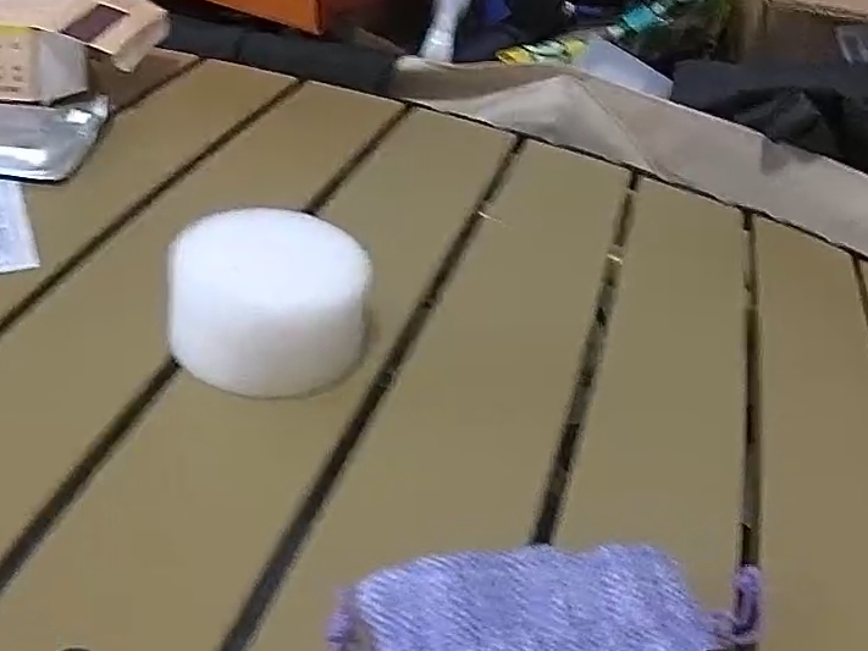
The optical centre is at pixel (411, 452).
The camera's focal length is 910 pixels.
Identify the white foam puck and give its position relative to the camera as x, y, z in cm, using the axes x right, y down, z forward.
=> [-3.7, -3.2, 25.2]
